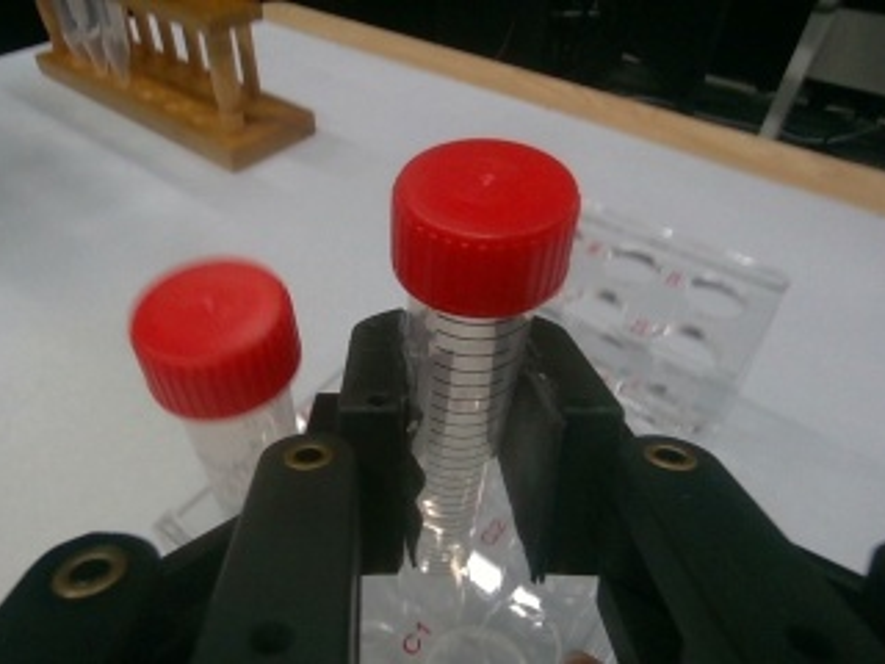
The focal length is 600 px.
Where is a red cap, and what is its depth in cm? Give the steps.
Location: (488, 195)
Endpoints: (394, 228), (573, 228)
Span in the image = 573 - 394 = 179 px
True span: about 1.6 cm
Depth = focal length * true span / span in the image = 600 * 1.6 / 179 = 5.4 cm
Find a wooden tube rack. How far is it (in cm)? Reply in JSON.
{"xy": [189, 92], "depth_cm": 40.3}
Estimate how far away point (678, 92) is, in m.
1.568
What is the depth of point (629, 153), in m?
0.365
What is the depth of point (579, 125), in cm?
39.2
